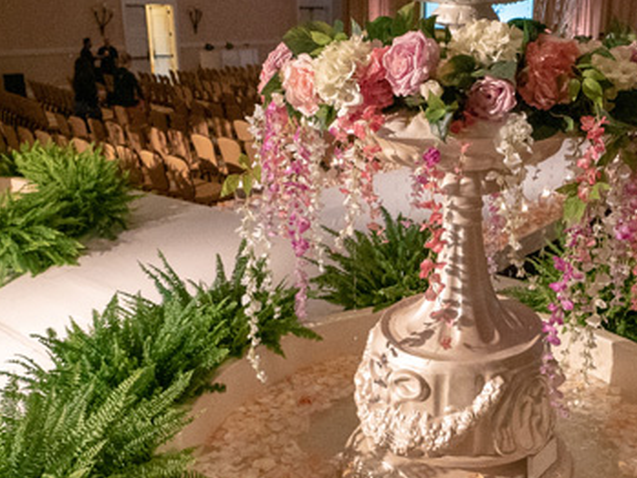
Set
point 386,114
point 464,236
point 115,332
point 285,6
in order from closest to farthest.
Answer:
point 386,114, point 464,236, point 115,332, point 285,6

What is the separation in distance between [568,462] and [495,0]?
1456mm

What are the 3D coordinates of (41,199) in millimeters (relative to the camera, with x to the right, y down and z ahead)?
(-1512, -221, 4166)

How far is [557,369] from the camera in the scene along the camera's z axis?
1.91m

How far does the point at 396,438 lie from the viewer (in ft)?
6.74

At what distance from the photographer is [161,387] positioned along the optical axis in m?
2.51

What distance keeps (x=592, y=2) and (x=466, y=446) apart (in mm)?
17565

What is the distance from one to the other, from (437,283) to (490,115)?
1.95ft

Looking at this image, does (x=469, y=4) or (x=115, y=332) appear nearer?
(x=469, y=4)

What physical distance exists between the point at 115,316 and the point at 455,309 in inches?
53.3

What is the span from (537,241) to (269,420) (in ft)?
6.89

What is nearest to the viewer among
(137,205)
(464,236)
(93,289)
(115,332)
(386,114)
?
(386,114)

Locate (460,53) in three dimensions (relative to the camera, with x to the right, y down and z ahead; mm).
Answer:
(329, -423, 1569)

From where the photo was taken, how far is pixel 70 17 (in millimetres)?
14898

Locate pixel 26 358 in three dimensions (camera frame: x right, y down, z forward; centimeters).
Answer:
(-108, 45, 284)

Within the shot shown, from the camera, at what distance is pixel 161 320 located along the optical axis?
9.07ft

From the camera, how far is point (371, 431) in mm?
2131

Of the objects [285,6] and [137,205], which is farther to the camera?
[285,6]

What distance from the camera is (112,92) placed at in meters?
11.6

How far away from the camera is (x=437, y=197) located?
84.2 inches

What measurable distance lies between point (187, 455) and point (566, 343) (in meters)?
1.62

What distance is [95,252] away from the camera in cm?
414

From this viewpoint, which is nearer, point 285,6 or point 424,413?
point 424,413
